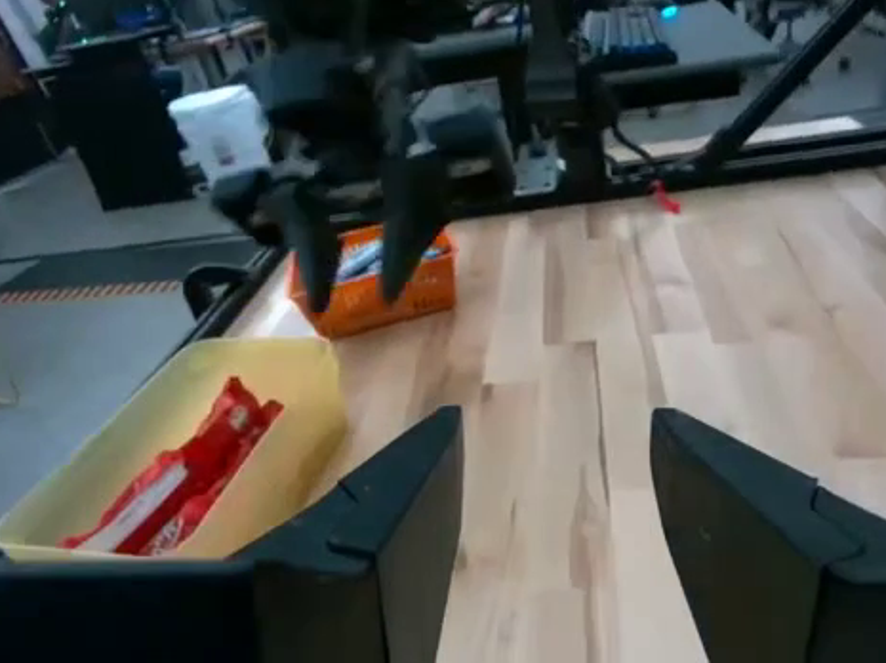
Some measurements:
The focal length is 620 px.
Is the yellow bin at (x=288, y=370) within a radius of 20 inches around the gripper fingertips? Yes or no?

yes

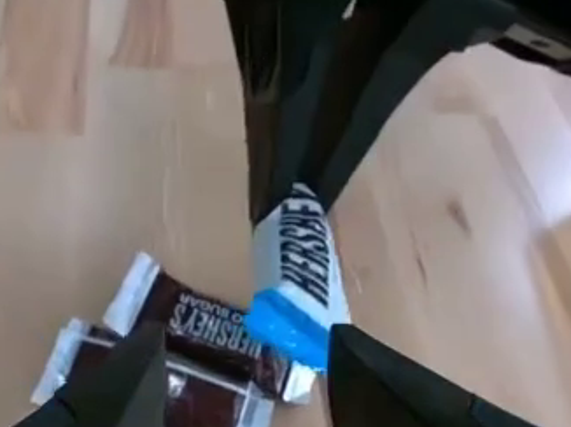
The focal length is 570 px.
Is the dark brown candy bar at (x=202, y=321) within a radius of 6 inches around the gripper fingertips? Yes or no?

yes

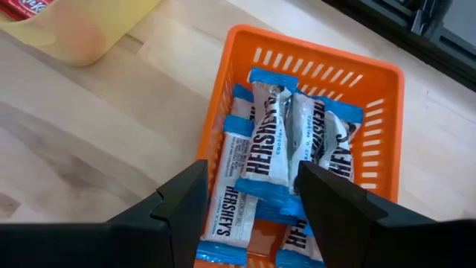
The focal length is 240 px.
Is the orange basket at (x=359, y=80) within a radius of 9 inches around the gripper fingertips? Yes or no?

yes

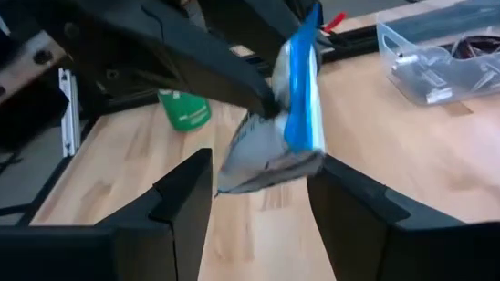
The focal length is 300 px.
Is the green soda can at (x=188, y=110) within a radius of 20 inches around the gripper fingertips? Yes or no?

yes

